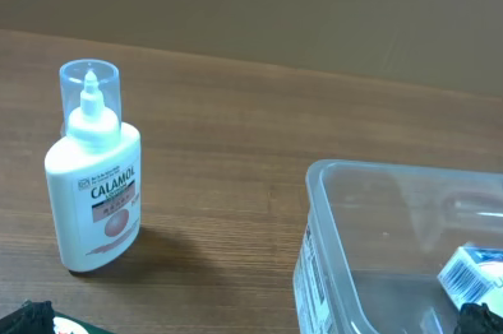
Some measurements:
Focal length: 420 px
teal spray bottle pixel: Can't see any teal spray bottle
